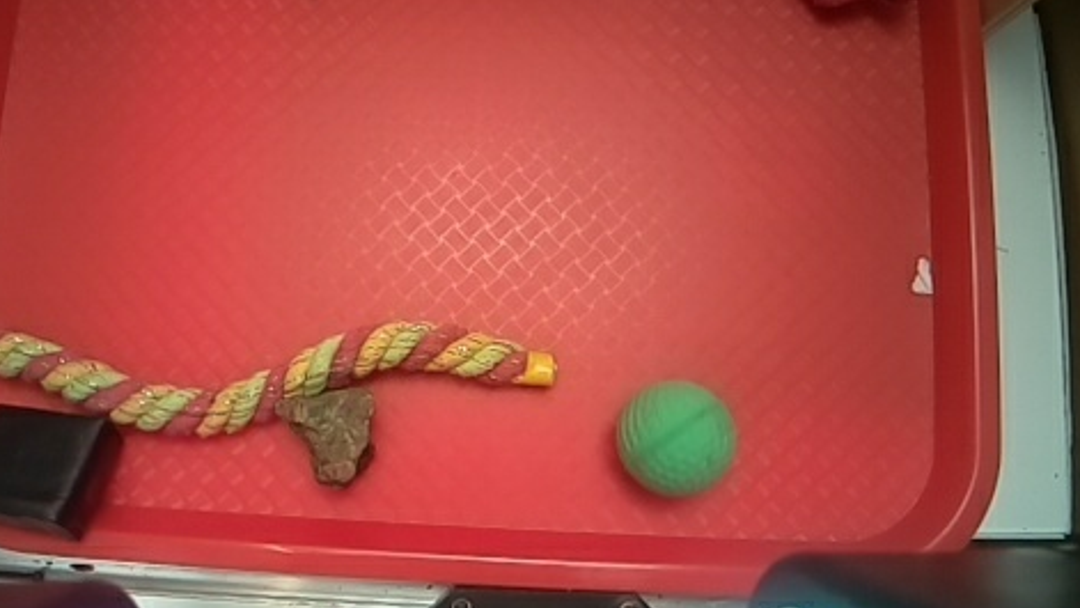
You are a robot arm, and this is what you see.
> How wide should I open the fingers to get around the green ball (millimetres)? Roughly is fine. Just the number.
40
> quick check: the red tray or the green ball closer to cam?
green ball
> Along the viewing direction, how far away is the rock (millimetres)? Roughly is fine. Just the number.
266
